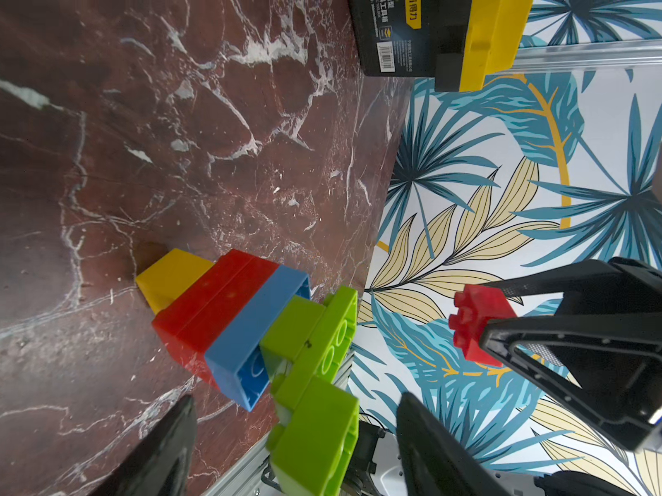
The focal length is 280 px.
The sideways correction needed to align the end effector with the red lego brick @ column 480, row 304 is 10.5 cm to the right.
To center the small lime-green lego brick @ column 310, row 447 on the tool axis, the gripper moves 0.4 cm to the right and 0.9 cm down.
The forward distance from the fingertips along the tool axis to the red lego brick @ column 480, row 304 is 6.7 cm.
The image puts the small lime-green lego brick @ column 310, row 447 at a depth of 9.2 cm.
